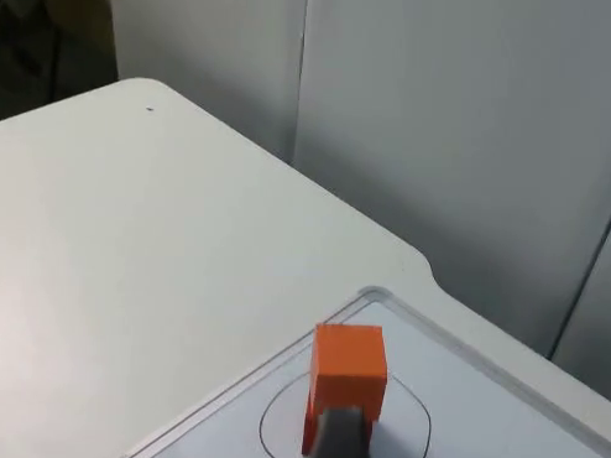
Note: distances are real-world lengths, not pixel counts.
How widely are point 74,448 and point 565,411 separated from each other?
1.307 feet

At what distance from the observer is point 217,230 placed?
0.779 meters

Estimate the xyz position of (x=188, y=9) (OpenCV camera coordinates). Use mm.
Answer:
(-150, -282, 985)

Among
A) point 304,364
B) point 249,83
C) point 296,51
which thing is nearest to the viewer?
point 304,364

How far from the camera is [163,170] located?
851 mm

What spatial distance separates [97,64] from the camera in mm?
2481

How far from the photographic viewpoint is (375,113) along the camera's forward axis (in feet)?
2.675

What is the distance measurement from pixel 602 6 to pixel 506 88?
0.373ft

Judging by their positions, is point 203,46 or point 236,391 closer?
point 236,391

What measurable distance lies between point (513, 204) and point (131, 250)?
37.4 centimetres

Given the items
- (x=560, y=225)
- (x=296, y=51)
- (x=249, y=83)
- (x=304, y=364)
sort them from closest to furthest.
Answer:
(x=304, y=364)
(x=560, y=225)
(x=296, y=51)
(x=249, y=83)

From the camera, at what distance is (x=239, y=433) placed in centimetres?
58.2

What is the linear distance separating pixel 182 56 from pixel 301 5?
0.267 metres

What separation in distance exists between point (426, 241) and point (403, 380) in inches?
9.30

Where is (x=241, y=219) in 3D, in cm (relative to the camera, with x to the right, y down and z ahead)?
(-6.8, -1.0, 79.7)

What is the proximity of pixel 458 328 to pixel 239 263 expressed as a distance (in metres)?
0.220

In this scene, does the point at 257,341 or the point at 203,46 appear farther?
the point at 203,46

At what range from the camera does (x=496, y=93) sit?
2.260ft

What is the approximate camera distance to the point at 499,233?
2.481 ft

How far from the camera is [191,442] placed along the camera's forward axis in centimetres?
57.2

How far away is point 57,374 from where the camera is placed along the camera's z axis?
2.016 feet

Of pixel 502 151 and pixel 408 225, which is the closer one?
pixel 502 151

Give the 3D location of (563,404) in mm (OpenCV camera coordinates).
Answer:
(220, 150, 643)
